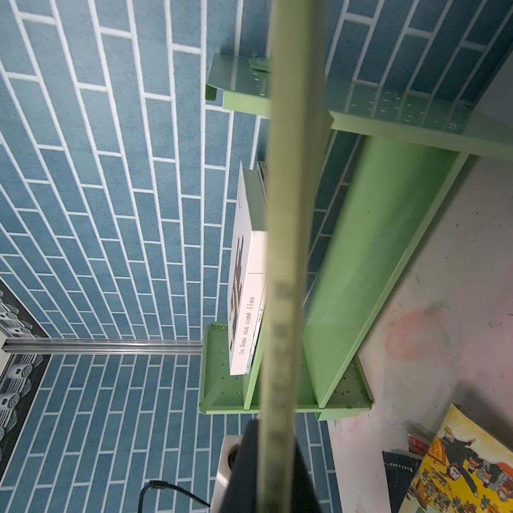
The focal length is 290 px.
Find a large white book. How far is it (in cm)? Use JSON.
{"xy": [246, 285], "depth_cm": 35.5}
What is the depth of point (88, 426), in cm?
77.8
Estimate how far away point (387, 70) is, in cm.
40.3
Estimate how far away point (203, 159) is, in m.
0.481
